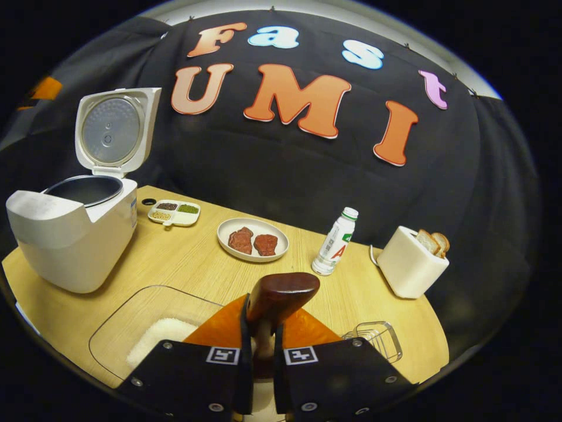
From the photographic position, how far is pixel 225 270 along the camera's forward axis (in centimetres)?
38.7

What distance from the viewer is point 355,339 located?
0.219 ft

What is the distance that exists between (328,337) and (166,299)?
29.8 centimetres

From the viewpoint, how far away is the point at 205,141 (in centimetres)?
73.4

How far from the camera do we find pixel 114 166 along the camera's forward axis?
32.3cm

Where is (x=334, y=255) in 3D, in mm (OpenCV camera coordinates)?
(134, 122, 439)

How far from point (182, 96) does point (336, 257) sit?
0.999 meters

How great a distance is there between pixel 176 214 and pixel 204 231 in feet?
0.431

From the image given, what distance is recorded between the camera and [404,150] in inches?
24.46

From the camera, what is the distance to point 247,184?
0.775m

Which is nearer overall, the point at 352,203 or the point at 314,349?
the point at 314,349

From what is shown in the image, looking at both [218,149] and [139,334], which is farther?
[218,149]

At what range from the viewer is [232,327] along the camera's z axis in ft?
0.283

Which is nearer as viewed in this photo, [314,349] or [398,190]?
[314,349]

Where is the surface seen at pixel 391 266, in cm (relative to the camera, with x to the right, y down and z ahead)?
(34.8, 18.9, 48.9)

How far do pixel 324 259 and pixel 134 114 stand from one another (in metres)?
0.600

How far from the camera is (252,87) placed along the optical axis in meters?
0.607
